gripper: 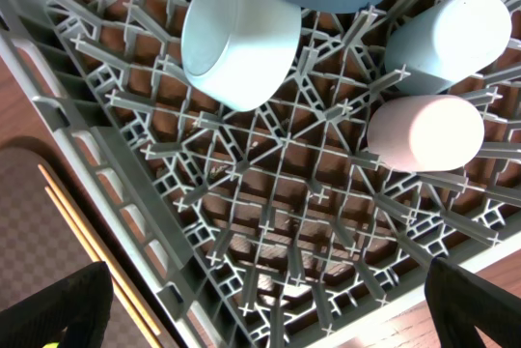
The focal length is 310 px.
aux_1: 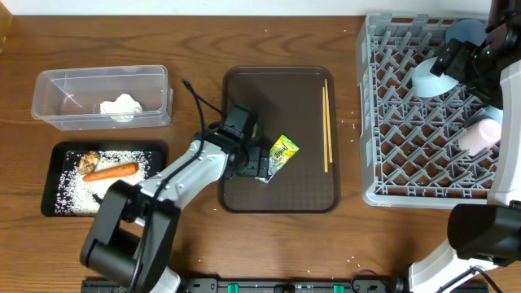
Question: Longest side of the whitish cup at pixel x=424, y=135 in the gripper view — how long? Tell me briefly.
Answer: Somewhere around 0.101 metres.

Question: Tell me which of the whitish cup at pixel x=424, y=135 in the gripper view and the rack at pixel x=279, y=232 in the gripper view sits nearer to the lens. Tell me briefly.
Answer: The closer one is the whitish cup.

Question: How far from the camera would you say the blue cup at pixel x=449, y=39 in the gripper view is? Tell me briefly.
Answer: That's 0.233 metres.

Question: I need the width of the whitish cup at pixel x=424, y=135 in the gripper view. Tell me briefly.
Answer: Just about 0.060 metres.

